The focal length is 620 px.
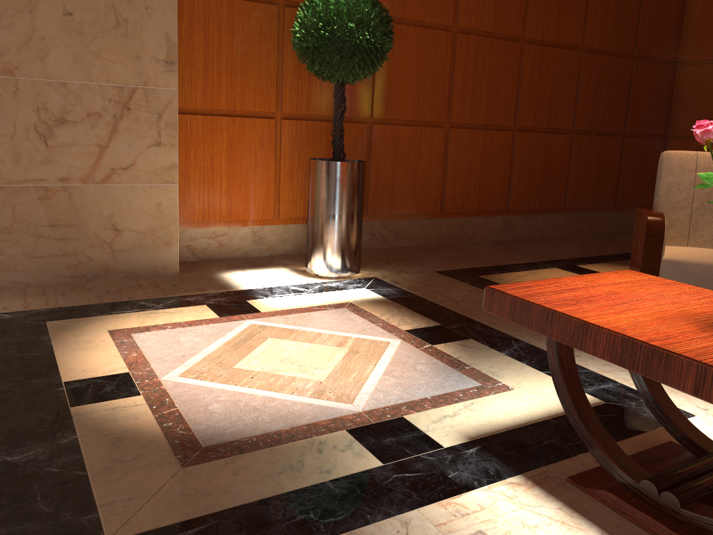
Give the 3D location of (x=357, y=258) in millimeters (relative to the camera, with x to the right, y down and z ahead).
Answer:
(7, 112, 4308)

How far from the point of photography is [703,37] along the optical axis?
657 cm

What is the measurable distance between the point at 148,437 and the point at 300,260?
2759 mm

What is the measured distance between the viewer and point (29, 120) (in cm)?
350

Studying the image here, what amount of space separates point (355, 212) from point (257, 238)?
92 cm

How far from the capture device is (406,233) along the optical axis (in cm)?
543

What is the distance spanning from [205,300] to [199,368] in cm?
101

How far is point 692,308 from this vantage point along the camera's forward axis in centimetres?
183

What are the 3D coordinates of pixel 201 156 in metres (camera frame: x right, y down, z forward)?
(-1.09, -0.61, 4.35)

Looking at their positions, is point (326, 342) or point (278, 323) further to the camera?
point (278, 323)

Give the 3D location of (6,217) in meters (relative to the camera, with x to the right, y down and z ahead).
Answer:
(-2.00, -0.14, 3.53)

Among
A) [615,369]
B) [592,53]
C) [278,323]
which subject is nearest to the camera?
[615,369]

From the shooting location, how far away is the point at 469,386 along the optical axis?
2.52m

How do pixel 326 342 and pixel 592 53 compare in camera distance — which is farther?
pixel 592 53

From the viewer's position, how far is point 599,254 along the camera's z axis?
217 inches

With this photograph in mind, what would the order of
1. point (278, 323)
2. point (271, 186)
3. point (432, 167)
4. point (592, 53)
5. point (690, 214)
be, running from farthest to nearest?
1. point (592, 53)
2. point (432, 167)
3. point (271, 186)
4. point (690, 214)
5. point (278, 323)

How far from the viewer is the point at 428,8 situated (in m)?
5.08

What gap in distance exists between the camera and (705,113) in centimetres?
659

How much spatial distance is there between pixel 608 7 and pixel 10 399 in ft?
20.1

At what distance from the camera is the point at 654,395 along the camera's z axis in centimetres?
205

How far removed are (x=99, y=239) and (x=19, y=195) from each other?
0.51m

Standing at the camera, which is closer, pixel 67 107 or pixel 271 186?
pixel 67 107

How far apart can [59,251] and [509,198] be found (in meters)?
3.98
